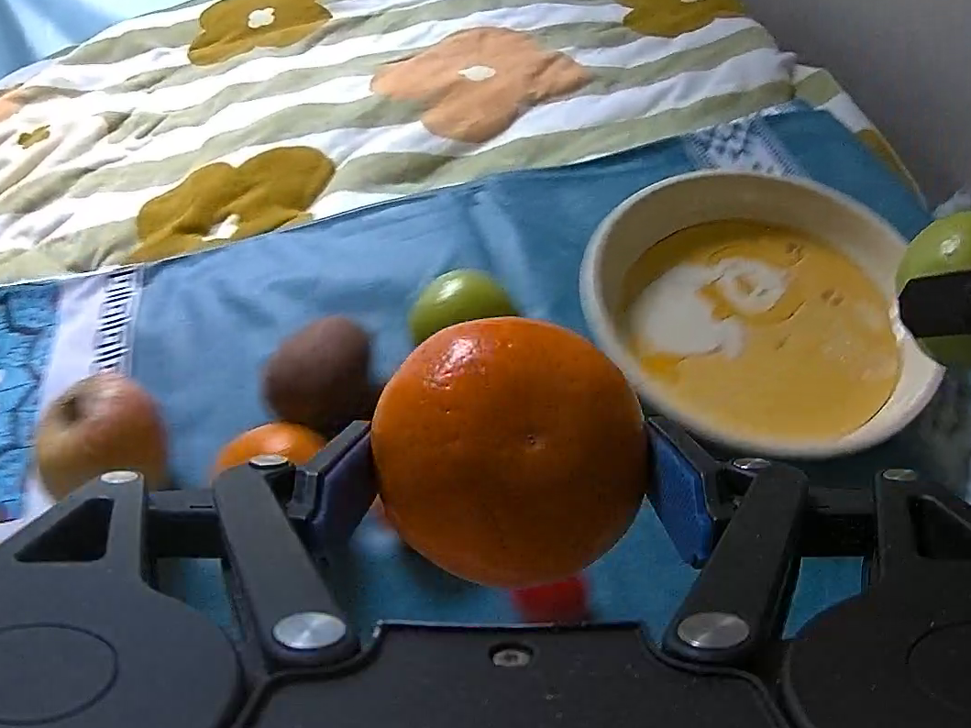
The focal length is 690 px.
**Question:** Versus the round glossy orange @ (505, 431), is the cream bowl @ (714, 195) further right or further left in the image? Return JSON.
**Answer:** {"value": "right"}

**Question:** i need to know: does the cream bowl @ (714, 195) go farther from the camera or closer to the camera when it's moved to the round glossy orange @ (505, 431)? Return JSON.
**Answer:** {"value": "closer"}

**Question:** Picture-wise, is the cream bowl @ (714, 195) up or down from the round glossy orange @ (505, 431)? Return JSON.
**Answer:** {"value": "up"}

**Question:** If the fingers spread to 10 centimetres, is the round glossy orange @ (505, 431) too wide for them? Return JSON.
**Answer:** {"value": false}

